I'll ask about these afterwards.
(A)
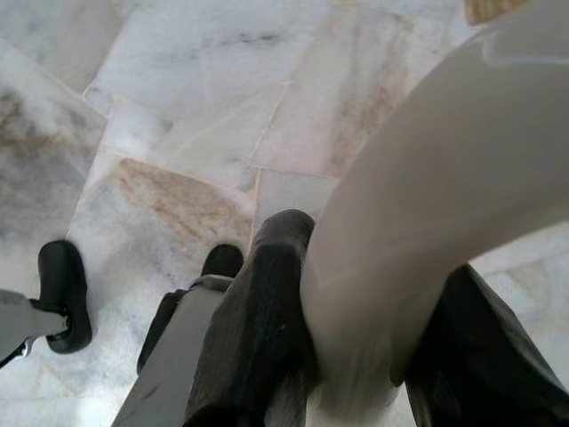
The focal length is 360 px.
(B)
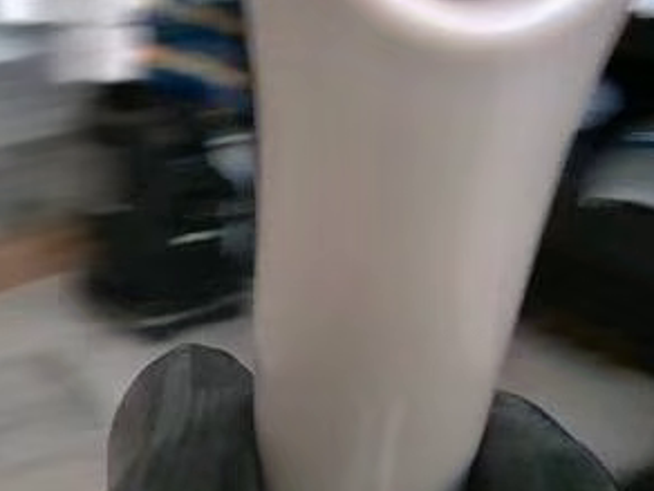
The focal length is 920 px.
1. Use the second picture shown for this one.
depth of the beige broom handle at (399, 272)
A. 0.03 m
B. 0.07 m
B
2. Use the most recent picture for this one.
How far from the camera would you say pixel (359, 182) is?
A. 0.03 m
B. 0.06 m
B
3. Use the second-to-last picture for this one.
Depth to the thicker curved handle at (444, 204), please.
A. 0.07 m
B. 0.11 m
A
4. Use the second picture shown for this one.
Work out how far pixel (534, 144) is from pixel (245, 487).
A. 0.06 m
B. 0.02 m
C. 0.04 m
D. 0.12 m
C
